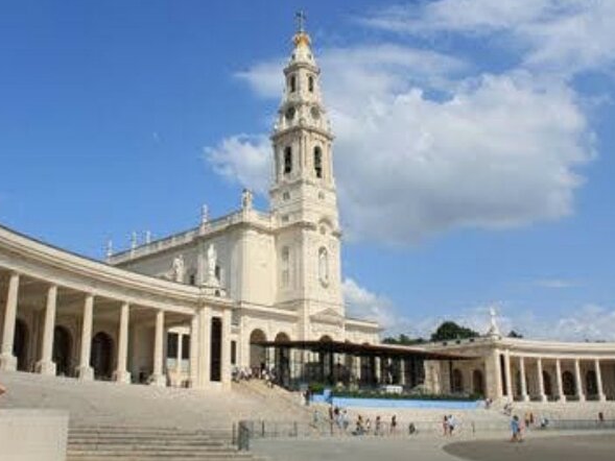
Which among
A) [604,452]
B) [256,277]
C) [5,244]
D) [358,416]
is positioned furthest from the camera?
[256,277]

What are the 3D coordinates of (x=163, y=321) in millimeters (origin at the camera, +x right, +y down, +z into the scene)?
(-10076, 6391, 56312)

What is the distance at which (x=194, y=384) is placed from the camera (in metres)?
54.5

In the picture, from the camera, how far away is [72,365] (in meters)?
54.8

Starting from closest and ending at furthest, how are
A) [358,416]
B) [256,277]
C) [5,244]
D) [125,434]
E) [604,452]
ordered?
[125,434]
[604,452]
[5,244]
[358,416]
[256,277]

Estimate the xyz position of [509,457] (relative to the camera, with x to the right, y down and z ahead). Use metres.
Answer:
(7.38, 8.32, 29.50)

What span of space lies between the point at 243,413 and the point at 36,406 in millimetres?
15898

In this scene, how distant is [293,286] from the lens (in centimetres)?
7781

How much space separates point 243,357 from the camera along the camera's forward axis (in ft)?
231

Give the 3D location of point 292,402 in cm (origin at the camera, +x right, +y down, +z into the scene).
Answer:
(-99, 1164, 5456)

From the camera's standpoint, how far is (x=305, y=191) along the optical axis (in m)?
79.9

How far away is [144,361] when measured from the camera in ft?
198

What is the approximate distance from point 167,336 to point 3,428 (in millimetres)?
47246

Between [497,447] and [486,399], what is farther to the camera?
[486,399]

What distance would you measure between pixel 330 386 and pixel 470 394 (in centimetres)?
1937

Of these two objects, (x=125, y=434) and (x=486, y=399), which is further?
(x=486, y=399)

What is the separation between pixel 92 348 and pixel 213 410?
16244 mm

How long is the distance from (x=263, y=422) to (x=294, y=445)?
6853mm

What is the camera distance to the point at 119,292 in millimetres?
50875

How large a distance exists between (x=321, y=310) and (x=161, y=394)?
108 feet

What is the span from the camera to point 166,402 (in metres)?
44.0

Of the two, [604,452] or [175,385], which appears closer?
[604,452]

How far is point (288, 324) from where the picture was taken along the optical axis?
7562 cm
